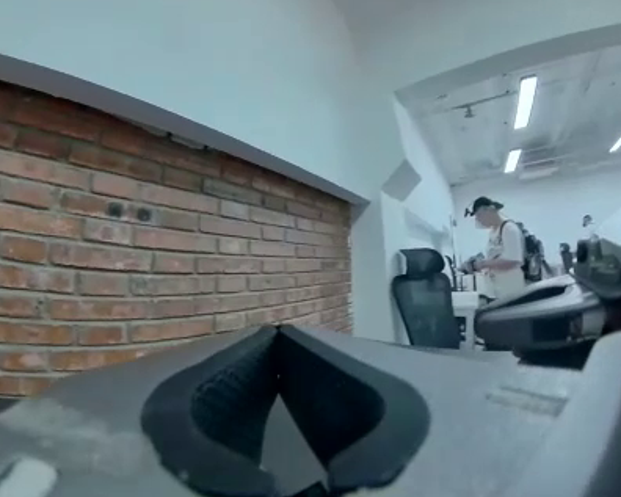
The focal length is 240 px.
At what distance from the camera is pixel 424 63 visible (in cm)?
112.5

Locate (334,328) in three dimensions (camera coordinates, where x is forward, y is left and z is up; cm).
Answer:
(114.8, -12.1, -38.6)

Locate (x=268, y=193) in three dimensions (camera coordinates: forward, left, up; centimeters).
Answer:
(83.0, 14.9, 19.9)

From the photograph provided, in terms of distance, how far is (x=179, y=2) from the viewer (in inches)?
14.32

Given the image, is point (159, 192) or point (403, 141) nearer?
point (159, 192)

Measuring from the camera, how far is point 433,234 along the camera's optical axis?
309.0 centimetres

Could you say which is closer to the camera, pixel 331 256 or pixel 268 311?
pixel 268 311

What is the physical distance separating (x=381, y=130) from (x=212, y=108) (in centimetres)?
100.6

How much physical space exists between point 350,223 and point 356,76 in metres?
1.002

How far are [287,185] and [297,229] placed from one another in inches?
7.19

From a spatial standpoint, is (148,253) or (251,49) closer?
(148,253)

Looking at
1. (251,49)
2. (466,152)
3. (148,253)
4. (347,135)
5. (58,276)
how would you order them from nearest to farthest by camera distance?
(58,276) → (148,253) → (251,49) → (347,135) → (466,152)

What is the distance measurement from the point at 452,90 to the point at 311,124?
3.758 ft

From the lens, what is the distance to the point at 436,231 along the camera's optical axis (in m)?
3.038

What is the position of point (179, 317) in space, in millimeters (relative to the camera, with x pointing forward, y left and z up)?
(559, 334, -193)

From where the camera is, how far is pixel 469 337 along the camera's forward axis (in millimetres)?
1533

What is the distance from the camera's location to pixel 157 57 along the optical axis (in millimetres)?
353

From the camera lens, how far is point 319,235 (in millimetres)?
1072

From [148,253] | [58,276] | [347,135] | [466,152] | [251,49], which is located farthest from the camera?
[466,152]

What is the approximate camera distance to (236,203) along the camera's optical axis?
0.712 m

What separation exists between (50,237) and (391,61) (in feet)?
6.144

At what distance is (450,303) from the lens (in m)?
1.373

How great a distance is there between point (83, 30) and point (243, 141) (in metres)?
0.474
